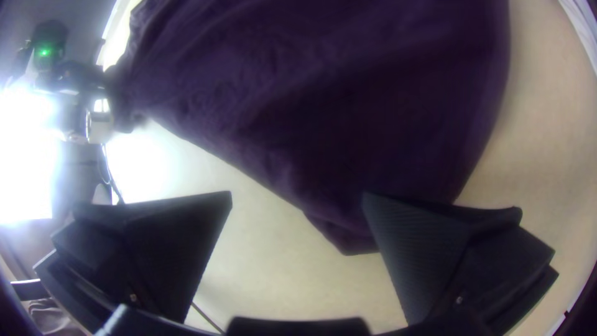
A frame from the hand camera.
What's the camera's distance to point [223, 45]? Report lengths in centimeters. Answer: 15.0 cm
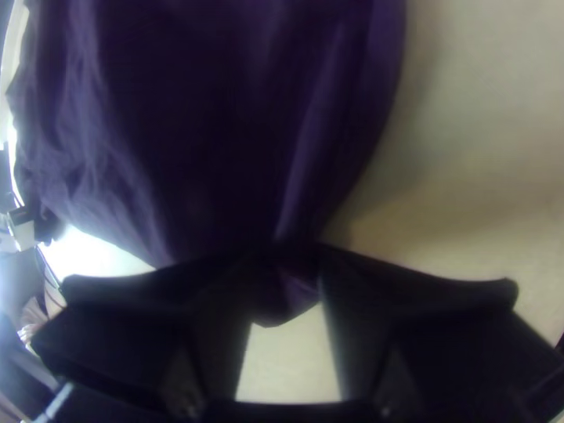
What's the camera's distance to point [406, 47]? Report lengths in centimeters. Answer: 8.0 cm
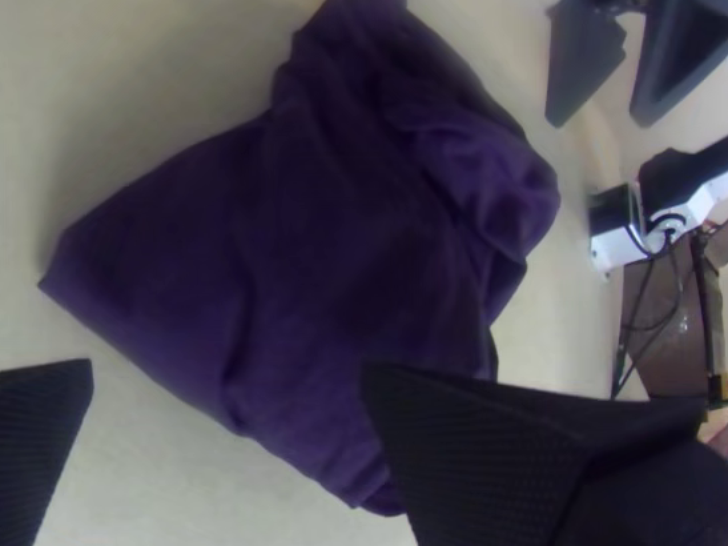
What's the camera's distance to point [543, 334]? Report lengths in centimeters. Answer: 37.2 cm
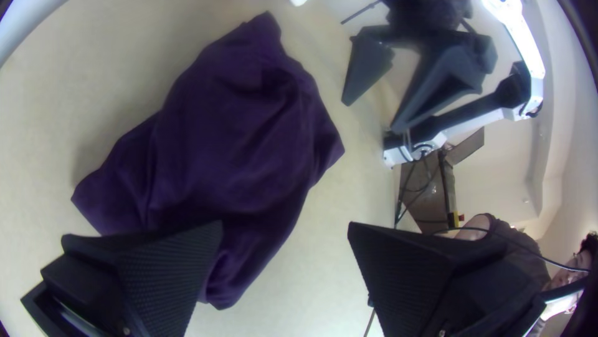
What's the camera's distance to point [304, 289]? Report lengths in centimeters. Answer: 26.5 cm
